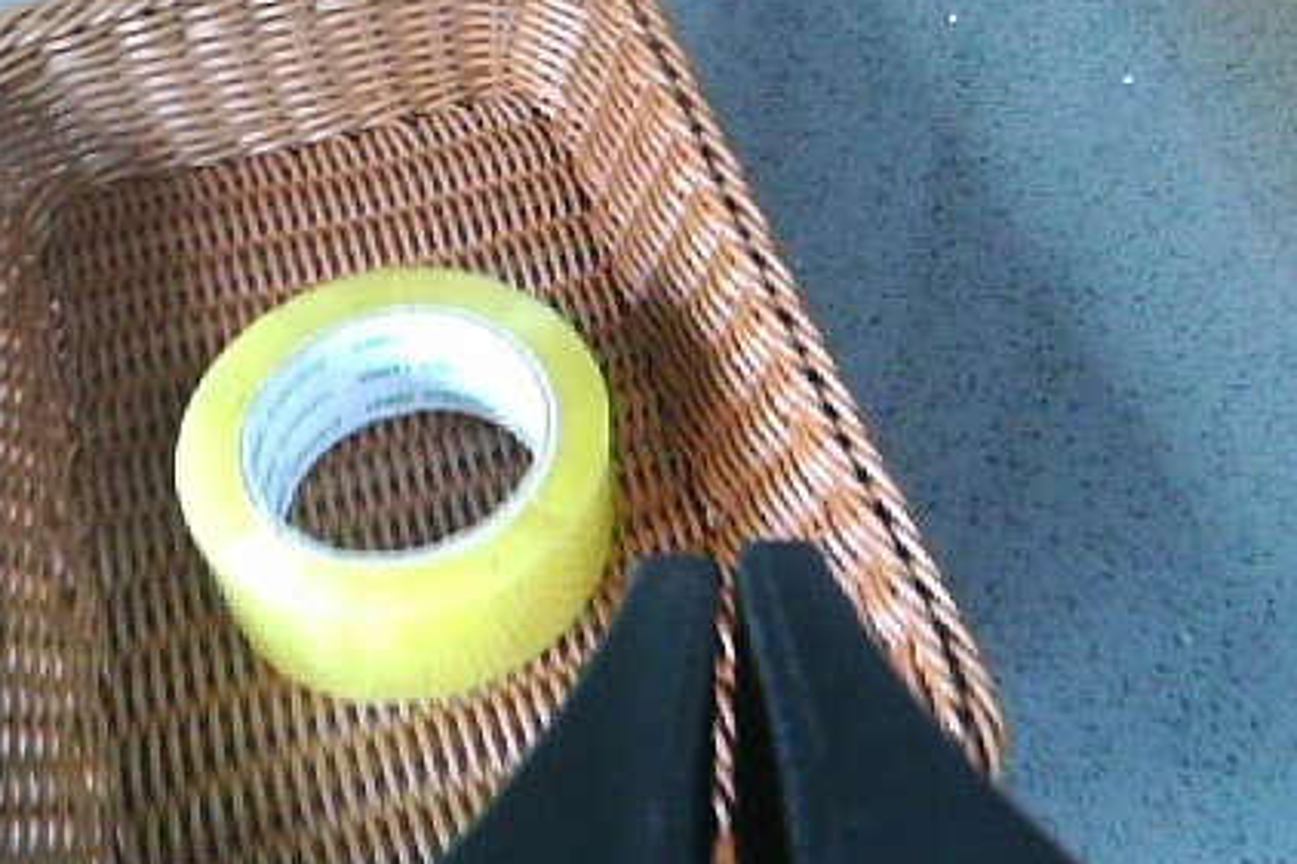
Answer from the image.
**Question:** The tape would end up on which side, left or right, if the picture were turned through 360°?
**Answer:** left

**Question:** Would the brown wicker basket at (127, 828) be cut away before the middle if you cropped the photo bit by bit from its right side?
**Answer:** no

